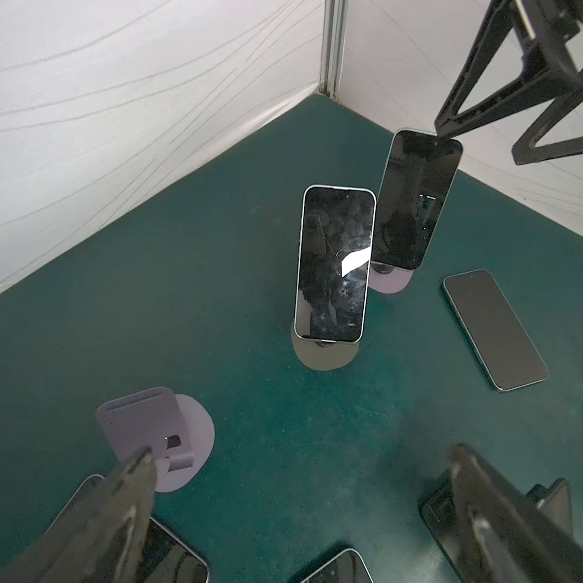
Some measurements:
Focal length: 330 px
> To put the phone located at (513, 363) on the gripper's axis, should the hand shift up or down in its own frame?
down
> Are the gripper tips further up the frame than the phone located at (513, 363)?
no
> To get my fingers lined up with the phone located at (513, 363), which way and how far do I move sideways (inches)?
right 9.9
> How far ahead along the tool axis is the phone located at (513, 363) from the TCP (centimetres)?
24.3
